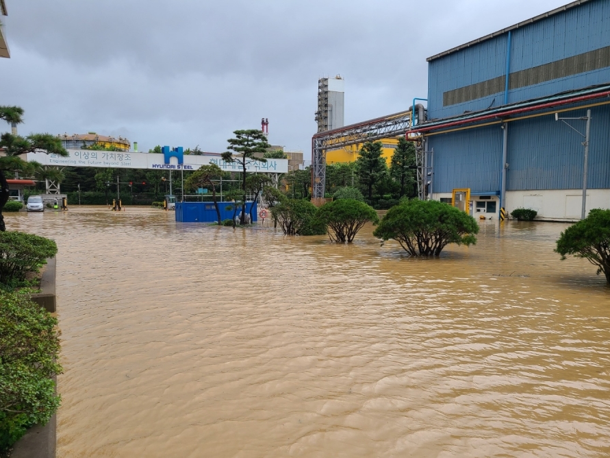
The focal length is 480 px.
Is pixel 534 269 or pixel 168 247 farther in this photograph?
pixel 168 247

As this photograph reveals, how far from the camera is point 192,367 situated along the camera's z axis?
4.53 m

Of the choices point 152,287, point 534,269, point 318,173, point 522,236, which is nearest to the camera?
point 152,287

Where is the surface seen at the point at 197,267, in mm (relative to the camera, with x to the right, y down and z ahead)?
(-2376, 856, 10565)

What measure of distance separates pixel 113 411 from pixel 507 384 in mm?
3275

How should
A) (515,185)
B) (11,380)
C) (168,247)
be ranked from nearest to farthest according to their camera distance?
(11,380), (168,247), (515,185)

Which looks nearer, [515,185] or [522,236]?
[522,236]

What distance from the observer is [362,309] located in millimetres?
6790

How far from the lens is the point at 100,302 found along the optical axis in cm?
723

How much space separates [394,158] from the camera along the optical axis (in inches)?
2063

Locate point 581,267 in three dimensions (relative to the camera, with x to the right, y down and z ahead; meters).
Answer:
(6.27, 0.86, 10.70)

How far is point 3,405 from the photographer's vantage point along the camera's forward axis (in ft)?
8.73

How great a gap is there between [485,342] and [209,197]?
42.6m

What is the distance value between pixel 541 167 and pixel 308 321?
29.9 m

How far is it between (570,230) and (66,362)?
8.08 m

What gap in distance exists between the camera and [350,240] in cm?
1628

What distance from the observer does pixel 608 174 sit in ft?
89.4

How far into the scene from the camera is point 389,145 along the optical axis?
240 feet

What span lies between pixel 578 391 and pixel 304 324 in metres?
3.07

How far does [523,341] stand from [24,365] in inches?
190

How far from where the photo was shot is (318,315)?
6.45 meters

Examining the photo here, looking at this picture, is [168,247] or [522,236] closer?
[168,247]

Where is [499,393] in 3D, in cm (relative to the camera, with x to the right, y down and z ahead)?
(163, 138, 396)
